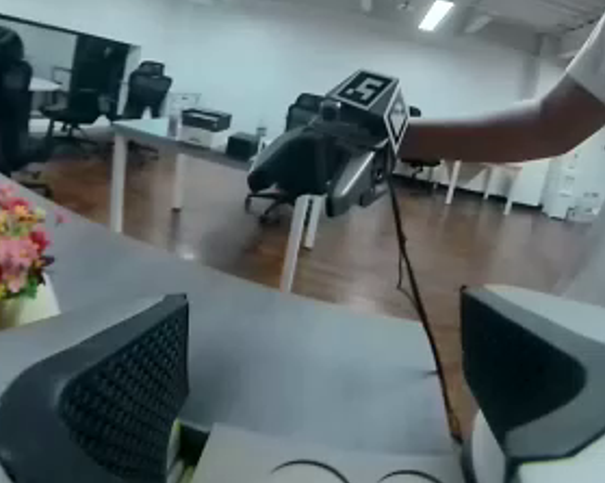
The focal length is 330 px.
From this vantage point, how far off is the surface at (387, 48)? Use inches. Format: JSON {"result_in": 153.4}
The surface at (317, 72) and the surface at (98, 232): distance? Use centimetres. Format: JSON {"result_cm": 424.1}
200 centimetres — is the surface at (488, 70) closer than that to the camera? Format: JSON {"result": false}
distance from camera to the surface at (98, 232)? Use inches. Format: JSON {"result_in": 26.6}
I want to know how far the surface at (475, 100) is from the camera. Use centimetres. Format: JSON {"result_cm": 404.0}
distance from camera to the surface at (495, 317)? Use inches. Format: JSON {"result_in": 3.9}
